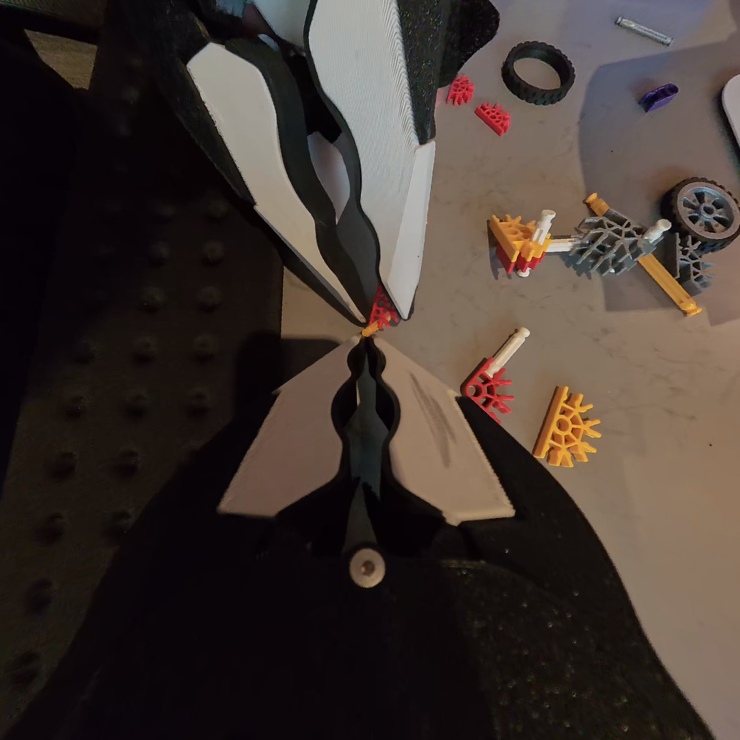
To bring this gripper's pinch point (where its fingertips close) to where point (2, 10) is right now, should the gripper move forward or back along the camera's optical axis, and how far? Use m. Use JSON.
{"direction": "forward", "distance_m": 0.141}

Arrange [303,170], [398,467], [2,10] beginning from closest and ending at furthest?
[398,467] < [303,170] < [2,10]

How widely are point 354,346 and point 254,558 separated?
0.262 ft

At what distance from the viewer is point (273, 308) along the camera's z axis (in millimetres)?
143

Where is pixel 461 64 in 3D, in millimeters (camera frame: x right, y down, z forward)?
(44, -145, 148)

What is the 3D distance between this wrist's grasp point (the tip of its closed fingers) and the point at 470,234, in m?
0.085

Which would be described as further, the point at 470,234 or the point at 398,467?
the point at 470,234

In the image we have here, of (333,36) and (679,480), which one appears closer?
(333,36)

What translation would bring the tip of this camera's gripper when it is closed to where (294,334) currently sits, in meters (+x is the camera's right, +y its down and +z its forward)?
(-0.038, -0.003, 0.002)

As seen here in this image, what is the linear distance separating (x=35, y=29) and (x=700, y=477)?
25.52 inches

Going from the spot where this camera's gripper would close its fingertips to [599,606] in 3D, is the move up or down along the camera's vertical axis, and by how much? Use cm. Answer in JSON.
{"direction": "down", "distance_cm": 5.3}

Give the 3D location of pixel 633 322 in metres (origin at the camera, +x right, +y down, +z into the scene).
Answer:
(0.143, -0.026, 0.169)

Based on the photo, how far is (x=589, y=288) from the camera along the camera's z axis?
0.171m

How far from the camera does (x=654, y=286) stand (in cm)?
17.5

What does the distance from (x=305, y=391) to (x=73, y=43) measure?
51.5cm

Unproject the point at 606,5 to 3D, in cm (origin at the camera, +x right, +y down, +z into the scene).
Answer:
(17.0, -26.1, 22.3)

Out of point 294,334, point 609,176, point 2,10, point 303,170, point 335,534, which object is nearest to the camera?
point 303,170

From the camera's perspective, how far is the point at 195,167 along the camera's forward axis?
0.145m

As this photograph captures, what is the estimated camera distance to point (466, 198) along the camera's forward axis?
0.587 ft

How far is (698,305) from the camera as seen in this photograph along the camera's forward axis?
0.174 meters

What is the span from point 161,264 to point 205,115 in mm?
61

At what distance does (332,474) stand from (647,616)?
0.555 ft

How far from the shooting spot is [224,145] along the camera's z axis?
0.350 ft

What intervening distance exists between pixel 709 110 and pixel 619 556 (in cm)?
28.9

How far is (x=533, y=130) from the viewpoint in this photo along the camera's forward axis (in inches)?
7.59

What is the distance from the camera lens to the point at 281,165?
10.5 cm
